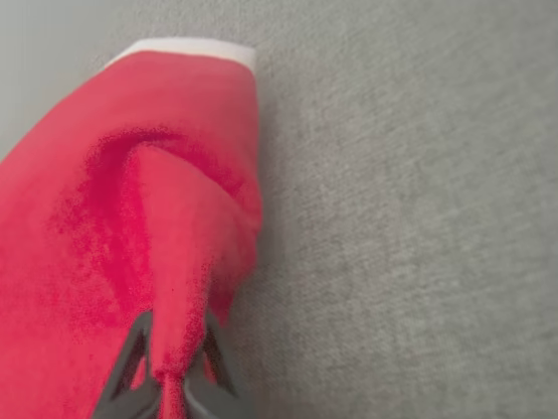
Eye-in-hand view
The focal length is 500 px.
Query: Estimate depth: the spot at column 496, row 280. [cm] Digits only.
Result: 11.2
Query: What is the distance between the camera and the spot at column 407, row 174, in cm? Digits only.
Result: 13.5
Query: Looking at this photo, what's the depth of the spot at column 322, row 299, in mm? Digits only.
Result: 133
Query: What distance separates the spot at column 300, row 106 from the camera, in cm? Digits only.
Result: 17.0
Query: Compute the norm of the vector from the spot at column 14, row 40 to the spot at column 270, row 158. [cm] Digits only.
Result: 56.7
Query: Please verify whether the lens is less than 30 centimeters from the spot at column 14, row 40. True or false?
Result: False.
